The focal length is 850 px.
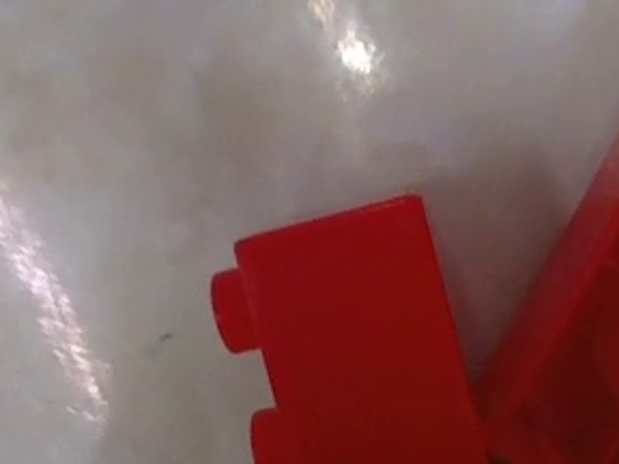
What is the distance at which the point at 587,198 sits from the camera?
0.106 metres

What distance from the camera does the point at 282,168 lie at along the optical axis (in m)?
0.114

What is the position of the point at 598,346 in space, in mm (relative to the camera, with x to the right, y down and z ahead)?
(30, 12, 90)

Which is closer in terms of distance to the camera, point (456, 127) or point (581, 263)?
point (581, 263)

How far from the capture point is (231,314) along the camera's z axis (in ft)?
0.292

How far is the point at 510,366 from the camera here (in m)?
0.098

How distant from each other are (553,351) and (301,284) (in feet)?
0.095

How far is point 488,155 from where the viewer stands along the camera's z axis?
111mm

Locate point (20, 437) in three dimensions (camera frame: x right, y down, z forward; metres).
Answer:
(-0.042, 0.030, 0.122)

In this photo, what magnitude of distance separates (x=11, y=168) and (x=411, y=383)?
67 millimetres

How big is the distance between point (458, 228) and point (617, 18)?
1.30 inches

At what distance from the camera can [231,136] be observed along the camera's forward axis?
0.115 meters

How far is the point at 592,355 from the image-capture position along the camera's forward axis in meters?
0.090

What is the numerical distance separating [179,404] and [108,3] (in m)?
0.057

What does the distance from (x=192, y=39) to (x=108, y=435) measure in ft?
0.187

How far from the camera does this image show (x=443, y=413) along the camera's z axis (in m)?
0.084

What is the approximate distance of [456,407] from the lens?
3.32 inches

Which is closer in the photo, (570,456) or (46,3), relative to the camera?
(570,456)

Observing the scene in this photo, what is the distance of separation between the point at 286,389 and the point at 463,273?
3.7cm

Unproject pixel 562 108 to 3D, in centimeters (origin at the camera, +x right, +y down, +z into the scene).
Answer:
(3.2, -1.6, 10.9)
